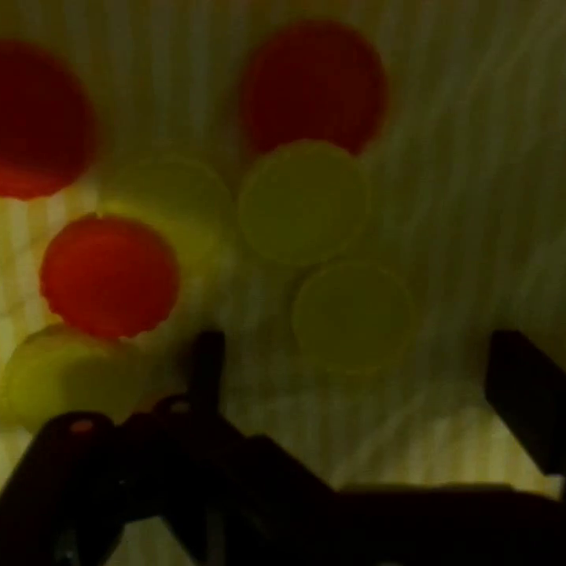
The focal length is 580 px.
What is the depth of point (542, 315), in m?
0.152
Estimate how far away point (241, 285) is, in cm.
13.9
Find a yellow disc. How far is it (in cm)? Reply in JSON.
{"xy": [303, 199], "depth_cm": 12.9}
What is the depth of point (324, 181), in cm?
12.7
